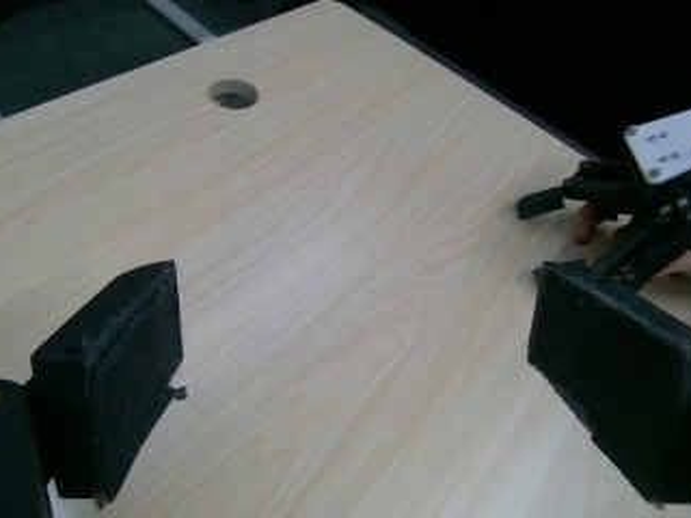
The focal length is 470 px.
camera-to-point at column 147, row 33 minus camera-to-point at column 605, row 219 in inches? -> About 41.0 inches.
